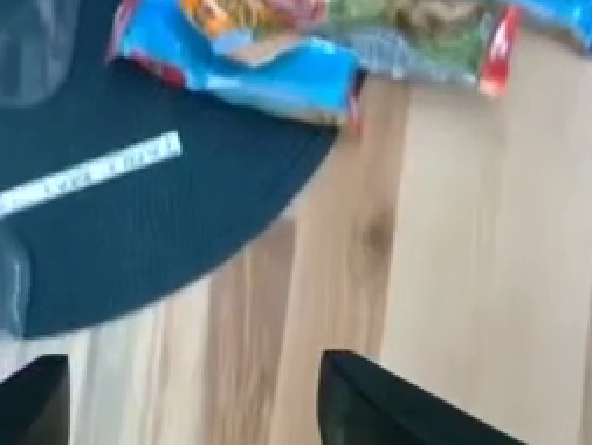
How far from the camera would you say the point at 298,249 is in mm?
358

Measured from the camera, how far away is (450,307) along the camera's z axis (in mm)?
361

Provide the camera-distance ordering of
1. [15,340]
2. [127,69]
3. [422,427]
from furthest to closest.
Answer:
[127,69] > [15,340] > [422,427]

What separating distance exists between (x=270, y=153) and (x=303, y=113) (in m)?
0.03

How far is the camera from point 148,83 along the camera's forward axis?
36.1 centimetres

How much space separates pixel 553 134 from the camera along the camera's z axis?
1.247 ft

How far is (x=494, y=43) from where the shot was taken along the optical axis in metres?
0.36

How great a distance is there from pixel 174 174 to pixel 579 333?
0.635 feet

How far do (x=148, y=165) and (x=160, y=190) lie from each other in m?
0.01

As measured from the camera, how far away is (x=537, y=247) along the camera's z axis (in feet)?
1.22

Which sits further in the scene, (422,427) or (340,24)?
(340,24)

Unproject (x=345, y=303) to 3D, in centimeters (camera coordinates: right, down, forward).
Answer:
(2.0, 3.7, 35.6)

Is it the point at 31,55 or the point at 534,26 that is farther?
the point at 534,26

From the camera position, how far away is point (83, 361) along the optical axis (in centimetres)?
33.7

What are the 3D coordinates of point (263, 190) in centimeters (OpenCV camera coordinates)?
(-1.7, -1.5, 35.9)

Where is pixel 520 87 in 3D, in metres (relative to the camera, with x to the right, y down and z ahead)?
(0.100, -0.061, 0.382)

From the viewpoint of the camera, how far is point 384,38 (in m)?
0.36

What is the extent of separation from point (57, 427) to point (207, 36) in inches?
10.08

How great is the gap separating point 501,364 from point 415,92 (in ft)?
0.42

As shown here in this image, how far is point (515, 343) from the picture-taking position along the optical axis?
0.36 metres

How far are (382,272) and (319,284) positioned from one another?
0.03 metres

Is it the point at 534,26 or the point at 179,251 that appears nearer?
the point at 179,251

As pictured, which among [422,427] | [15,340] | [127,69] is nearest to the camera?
[422,427]
